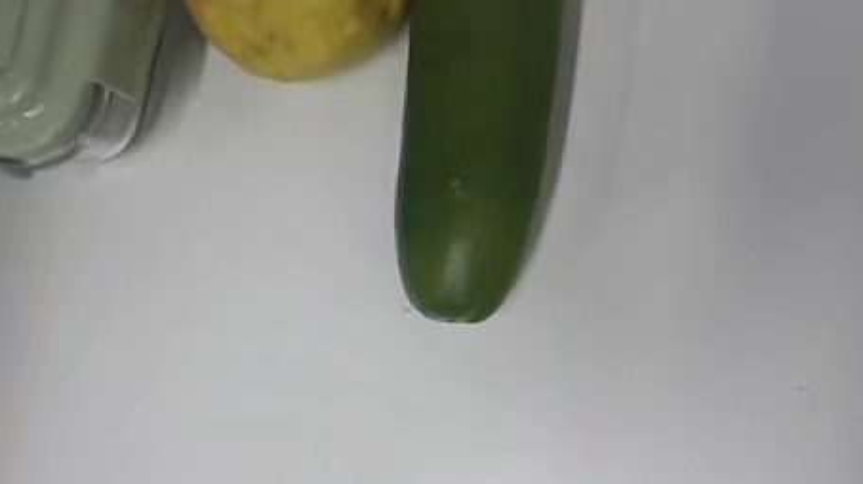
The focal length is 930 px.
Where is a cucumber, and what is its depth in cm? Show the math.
Position in the image: (477, 126)
Endpoints: (404, 128), (548, 141)
Span in pixels = √((548 - 404)² + (141 - 128)²) = 145 px
True span ≈ 4.4 cm
Depth = focal length · true span / span in pixels = 930 · 4.4 / 145 = 28.2 cm
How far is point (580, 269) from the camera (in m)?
0.301
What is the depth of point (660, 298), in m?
0.294
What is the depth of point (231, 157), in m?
0.332
